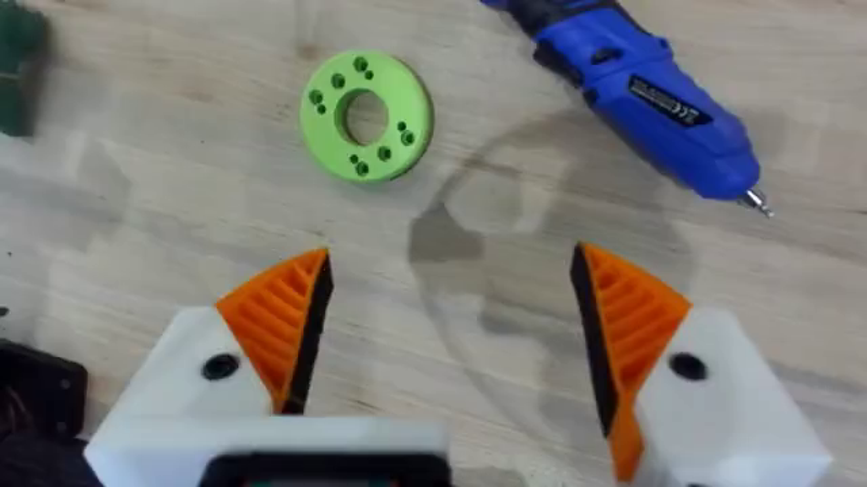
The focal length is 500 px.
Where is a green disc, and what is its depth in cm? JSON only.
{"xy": [359, 72], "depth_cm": 32.9}
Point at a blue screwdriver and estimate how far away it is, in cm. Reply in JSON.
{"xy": [598, 48], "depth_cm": 28.7}
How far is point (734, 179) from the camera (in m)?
0.28
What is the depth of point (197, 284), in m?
0.40
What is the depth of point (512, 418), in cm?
37.3
